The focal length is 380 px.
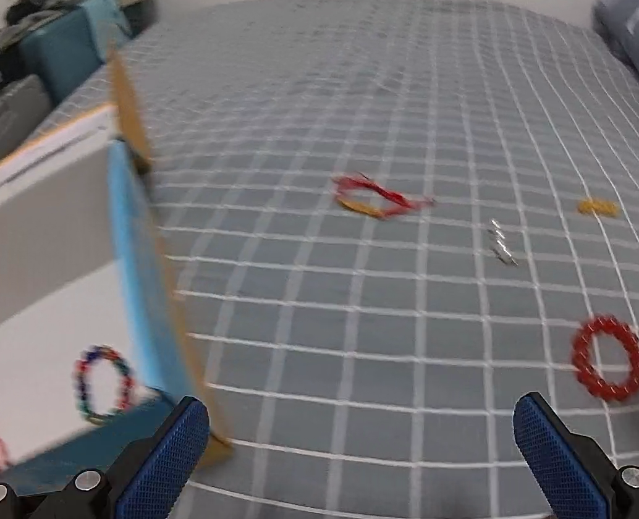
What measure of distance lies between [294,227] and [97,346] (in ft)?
0.686

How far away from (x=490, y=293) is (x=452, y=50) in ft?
2.187

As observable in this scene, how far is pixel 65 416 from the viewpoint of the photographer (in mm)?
241

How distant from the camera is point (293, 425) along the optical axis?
9.06 inches

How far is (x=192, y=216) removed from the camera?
380 mm

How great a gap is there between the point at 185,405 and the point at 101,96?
3.030 ft

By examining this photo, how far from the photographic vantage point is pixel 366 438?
21.8cm

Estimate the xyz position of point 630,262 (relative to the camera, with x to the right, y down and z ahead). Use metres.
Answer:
(0.309, -0.006, 0.288)

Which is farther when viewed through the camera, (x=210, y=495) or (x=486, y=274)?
(x=486, y=274)

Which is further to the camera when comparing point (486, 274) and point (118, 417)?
point (486, 274)

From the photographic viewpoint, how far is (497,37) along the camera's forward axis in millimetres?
732

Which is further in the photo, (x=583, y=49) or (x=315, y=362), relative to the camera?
(x=583, y=49)

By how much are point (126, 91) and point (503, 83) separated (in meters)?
0.623

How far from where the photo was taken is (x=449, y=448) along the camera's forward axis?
0.676ft

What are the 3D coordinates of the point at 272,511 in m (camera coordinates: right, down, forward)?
(-0.033, 0.151, 0.193)

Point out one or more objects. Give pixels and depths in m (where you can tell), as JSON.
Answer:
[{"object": "multicoloured bead bracelet", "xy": [105, 384]}, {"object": "red bead bracelet", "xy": [608, 358]}, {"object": "open box", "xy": [23, 287]}, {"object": "checked bed", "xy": [363, 108], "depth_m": 0.533}, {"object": "small silver chain", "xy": [500, 242]}]

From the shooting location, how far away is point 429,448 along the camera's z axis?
0.208 meters

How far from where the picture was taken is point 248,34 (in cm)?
83.8
